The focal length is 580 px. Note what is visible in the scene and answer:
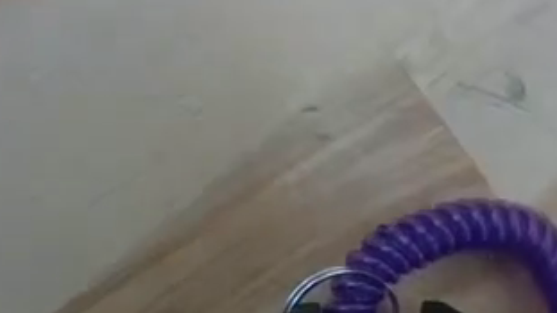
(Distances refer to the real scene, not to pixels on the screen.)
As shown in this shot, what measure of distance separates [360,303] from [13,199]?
64mm

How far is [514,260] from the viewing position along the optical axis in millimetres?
111

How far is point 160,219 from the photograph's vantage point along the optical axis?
106mm

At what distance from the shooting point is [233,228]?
107 millimetres

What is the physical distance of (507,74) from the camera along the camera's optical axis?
11.2 cm

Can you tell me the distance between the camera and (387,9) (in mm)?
110

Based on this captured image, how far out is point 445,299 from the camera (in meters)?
0.110

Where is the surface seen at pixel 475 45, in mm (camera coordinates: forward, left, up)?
(111, -38, 21)

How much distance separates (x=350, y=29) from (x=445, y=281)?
0.052 m

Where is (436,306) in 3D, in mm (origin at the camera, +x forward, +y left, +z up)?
(100, -28, -27)

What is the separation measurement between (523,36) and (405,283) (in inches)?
2.10

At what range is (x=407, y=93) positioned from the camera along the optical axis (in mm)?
110

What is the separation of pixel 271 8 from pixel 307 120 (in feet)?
0.069

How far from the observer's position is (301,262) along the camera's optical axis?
0.108 m
